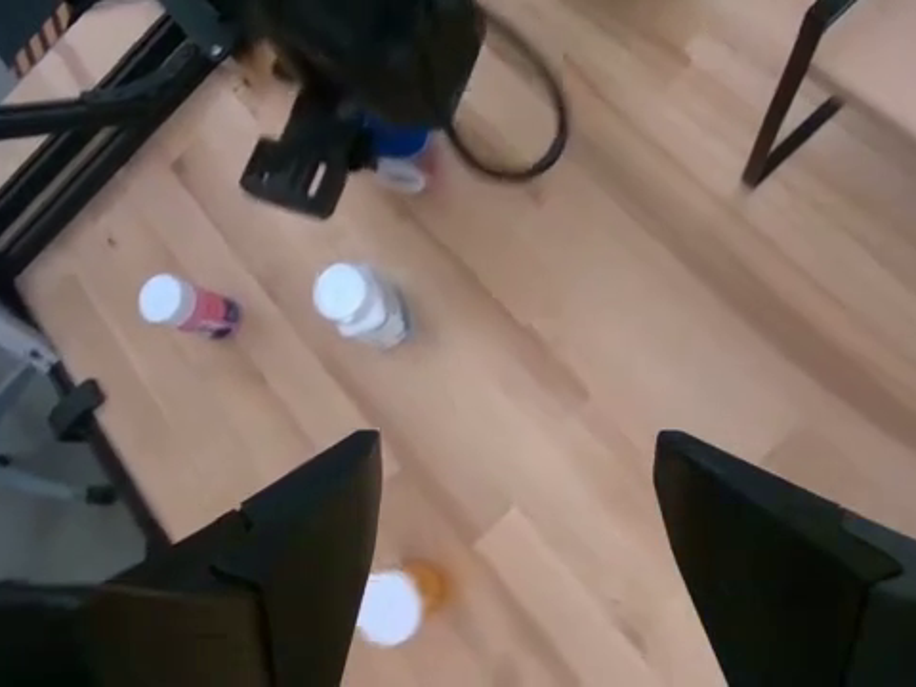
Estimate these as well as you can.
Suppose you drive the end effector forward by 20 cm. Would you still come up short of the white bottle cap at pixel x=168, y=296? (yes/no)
Yes
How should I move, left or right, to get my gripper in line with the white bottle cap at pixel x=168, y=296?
That's left.
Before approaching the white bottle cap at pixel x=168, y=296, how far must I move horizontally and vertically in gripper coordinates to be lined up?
You'd move 23.5 cm left and 7.2 cm down.
